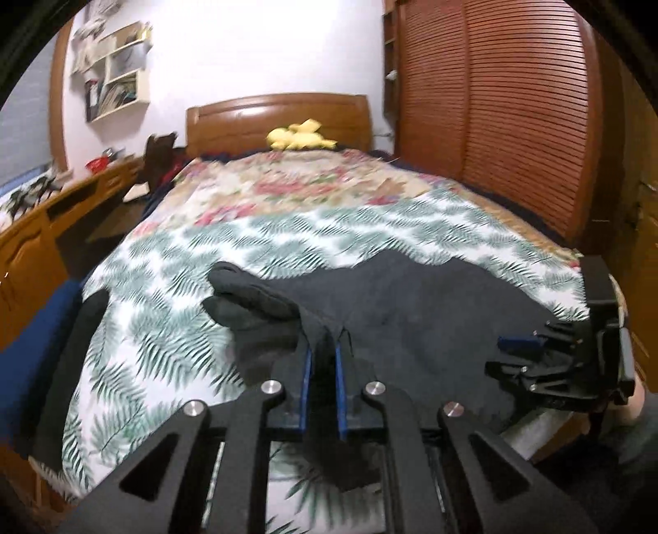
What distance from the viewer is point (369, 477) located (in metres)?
0.146

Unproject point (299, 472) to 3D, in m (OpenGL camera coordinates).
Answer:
(-0.025, -0.182, -0.176)

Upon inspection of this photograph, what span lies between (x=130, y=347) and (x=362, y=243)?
517mm

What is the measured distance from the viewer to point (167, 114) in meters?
1.423

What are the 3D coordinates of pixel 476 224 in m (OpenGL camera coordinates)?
(0.436, 0.143, -0.631)

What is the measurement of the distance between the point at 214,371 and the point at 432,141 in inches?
61.81

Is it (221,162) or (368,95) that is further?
(368,95)

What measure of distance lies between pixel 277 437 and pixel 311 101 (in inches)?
83.43

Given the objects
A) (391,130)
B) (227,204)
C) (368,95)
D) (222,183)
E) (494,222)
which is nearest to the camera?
(494,222)

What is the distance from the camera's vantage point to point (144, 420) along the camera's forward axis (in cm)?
19.6

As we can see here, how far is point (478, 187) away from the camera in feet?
3.332

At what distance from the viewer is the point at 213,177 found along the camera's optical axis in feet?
4.257

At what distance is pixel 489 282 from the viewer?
356 mm

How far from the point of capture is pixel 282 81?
1557mm

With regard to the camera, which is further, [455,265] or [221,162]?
[221,162]

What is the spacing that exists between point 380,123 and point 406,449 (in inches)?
93.50

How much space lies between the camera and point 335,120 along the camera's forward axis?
1.749 m

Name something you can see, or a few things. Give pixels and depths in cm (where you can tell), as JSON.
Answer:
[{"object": "large black garment", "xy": [411, 308], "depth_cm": 30.0}, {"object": "wooden desk", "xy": [41, 230]}, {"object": "floral blanket", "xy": [309, 180], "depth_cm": 114.6}, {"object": "wooden headboard", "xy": [280, 115], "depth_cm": 163.1}, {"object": "leaf-print sheet", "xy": [173, 287], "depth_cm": 43.5}, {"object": "yellow plush toy", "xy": [298, 137], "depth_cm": 160.0}]
